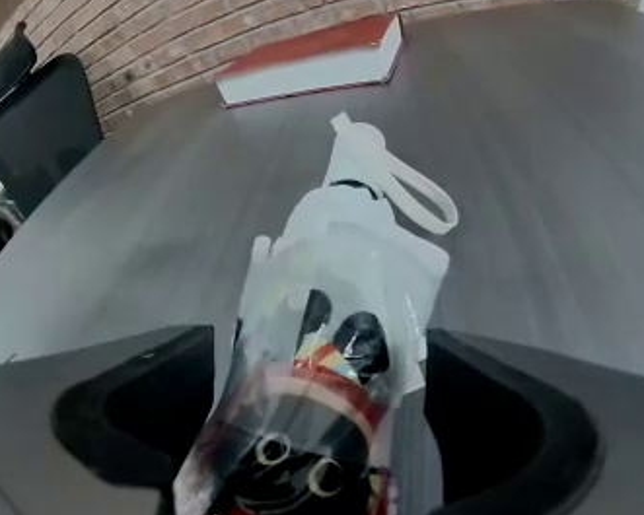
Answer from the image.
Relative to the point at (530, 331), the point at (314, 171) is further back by 123 millimeters.
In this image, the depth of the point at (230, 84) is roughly 394 millimeters.
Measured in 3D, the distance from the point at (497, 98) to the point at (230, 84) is 376 millimeters.
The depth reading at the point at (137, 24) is 596 millimeters.
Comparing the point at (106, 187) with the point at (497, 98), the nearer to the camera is the point at (497, 98).
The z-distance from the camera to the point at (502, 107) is 219 millimeters.
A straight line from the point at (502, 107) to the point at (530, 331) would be 204 millimeters long.
